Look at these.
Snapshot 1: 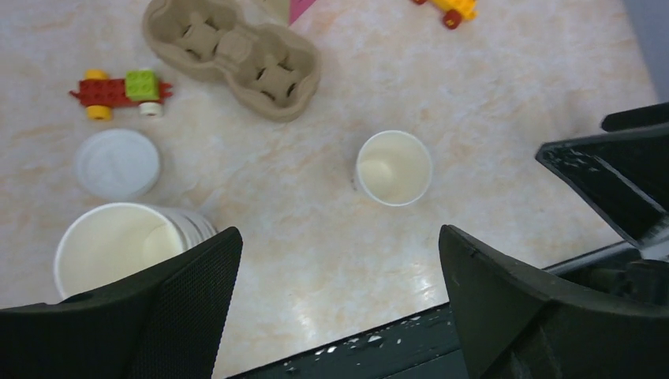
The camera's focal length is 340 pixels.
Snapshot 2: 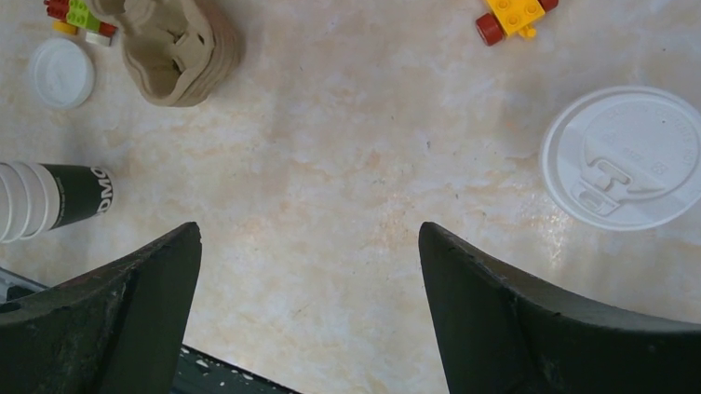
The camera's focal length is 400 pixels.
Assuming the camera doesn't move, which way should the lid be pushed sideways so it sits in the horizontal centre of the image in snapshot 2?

left

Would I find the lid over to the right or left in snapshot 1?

left

